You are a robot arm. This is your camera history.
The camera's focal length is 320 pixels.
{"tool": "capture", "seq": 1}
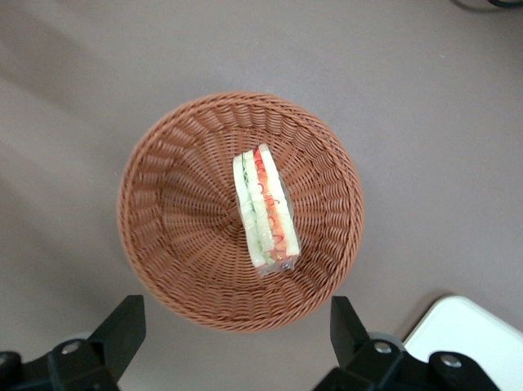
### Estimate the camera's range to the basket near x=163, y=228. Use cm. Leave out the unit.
42.5

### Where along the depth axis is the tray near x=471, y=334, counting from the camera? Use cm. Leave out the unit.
45.0

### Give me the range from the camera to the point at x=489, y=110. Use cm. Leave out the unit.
40.5

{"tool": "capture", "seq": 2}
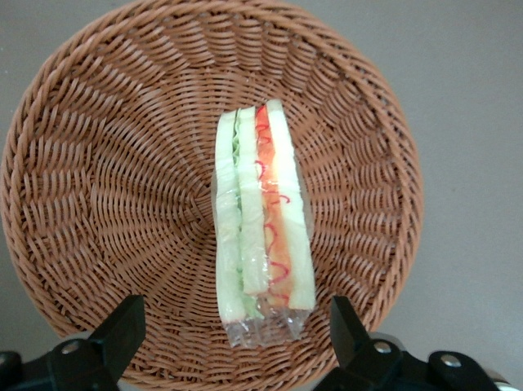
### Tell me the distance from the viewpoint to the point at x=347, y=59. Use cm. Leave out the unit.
20.4

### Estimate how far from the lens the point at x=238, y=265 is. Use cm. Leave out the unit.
15.8

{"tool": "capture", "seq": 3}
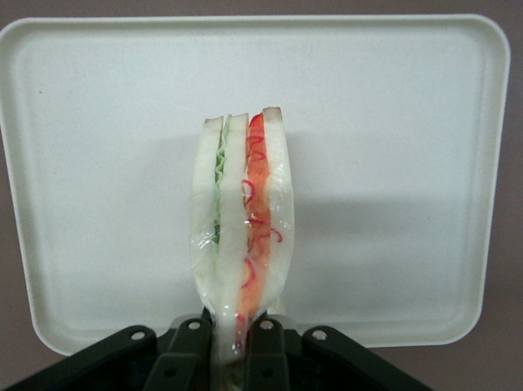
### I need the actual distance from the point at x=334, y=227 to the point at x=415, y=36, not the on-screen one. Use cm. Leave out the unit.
16.0

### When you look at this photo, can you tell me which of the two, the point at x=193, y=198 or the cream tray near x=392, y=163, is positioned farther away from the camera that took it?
cream tray near x=392, y=163

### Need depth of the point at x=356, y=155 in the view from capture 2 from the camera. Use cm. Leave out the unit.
24.6

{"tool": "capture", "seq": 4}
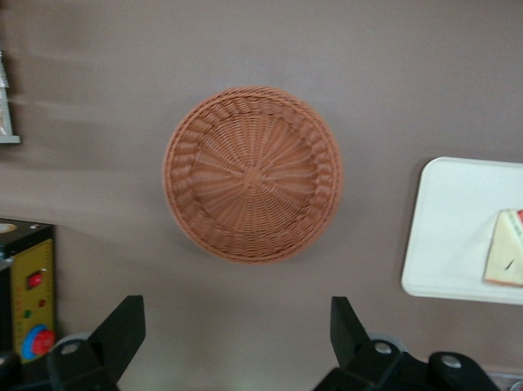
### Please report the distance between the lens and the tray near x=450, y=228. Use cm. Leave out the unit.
58.4

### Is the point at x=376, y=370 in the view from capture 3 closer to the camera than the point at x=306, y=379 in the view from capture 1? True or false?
True

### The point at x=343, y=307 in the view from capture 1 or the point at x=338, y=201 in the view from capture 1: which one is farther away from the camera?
point at x=338, y=201 in the view from capture 1

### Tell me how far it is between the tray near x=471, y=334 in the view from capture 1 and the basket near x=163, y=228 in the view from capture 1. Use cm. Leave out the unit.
45.9

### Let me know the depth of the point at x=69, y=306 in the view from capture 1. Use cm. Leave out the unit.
45.7

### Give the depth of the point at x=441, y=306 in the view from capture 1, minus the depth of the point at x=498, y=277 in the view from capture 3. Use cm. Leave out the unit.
16.6

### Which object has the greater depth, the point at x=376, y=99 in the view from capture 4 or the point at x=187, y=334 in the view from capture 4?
point at x=187, y=334 in the view from capture 4

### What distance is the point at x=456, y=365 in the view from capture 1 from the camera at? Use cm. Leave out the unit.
9.2

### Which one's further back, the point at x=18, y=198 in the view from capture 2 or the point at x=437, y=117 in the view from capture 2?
point at x=437, y=117 in the view from capture 2

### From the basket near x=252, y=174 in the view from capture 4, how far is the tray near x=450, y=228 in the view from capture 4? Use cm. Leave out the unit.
37.9

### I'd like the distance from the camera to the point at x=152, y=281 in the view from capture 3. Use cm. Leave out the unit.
26.9

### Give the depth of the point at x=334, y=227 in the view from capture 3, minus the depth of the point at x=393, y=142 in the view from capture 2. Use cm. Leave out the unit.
5.4

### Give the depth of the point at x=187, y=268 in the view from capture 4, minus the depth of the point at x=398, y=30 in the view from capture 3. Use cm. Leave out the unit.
37.3

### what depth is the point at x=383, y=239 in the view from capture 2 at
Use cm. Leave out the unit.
23.5

